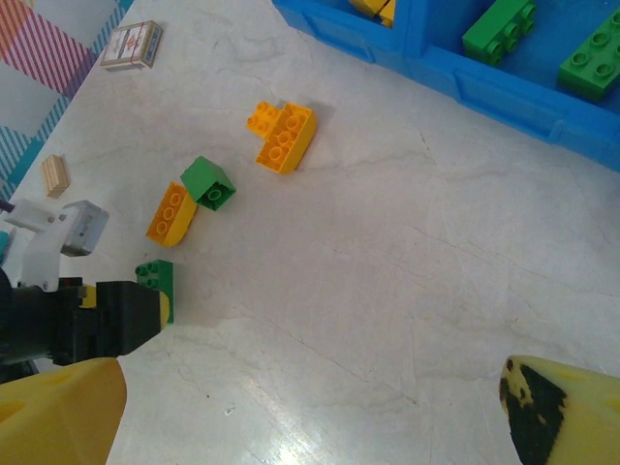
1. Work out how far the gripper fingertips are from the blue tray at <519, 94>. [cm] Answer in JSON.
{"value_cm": 22.2}
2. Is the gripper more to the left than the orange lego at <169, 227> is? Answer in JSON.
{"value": false}
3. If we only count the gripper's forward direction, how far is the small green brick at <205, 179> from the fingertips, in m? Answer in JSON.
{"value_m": 0.280}
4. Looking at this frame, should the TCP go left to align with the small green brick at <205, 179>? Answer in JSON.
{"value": true}
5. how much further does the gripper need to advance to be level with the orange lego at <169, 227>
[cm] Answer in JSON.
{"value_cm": 28.1}
